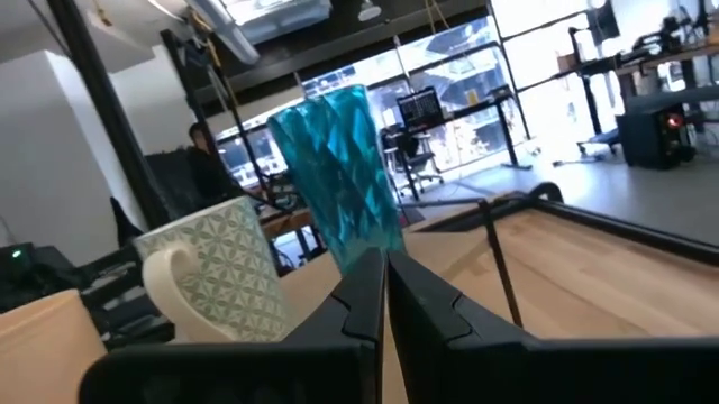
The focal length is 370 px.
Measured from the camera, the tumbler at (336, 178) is 0.298m away.
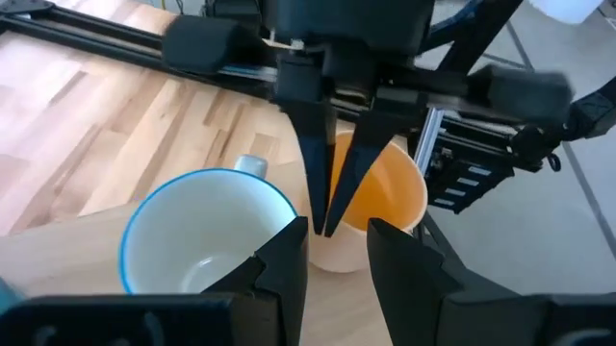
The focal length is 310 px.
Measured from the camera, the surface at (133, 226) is 0.143m away.
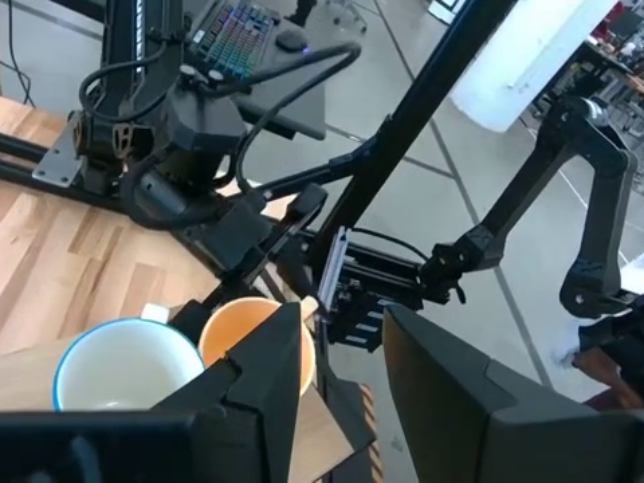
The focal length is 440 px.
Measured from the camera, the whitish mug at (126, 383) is 0.287m away.
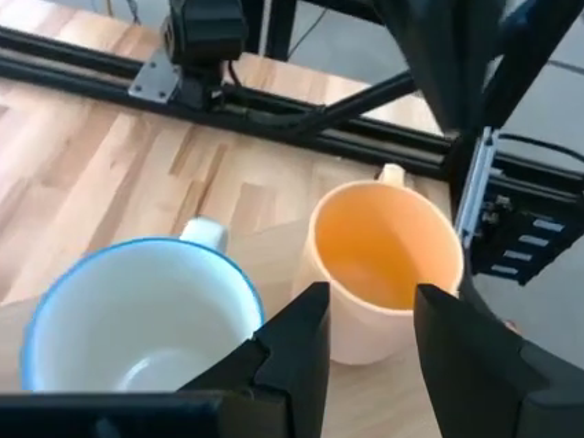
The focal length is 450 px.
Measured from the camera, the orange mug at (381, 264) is 0.279m away.
